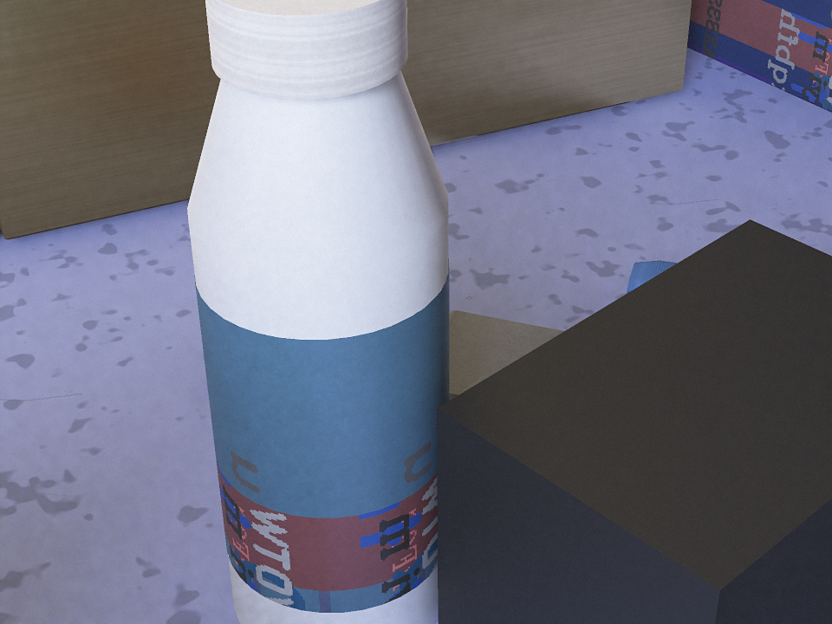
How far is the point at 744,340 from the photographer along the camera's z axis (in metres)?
0.251

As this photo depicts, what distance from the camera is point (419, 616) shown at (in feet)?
0.887

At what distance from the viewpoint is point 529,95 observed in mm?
436

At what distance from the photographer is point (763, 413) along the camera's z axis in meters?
0.234

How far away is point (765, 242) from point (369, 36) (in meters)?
0.105

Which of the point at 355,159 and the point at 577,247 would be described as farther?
the point at 577,247

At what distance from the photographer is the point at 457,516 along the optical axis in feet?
0.806

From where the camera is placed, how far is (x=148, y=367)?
346 mm

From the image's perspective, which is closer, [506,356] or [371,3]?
[371,3]

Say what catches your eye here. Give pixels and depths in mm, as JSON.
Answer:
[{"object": "bottle", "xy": [322, 312], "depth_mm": 223}]

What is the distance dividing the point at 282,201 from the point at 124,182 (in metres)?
0.190

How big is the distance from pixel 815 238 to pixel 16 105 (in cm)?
21.3

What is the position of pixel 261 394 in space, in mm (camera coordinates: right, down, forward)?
(-25, 13, 235)

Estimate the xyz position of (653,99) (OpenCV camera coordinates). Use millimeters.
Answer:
(76, -68, 460)

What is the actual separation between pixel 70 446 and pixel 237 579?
0.234 feet

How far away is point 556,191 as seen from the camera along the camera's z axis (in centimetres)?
41.3

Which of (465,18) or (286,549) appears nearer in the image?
(286,549)

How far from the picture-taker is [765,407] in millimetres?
236
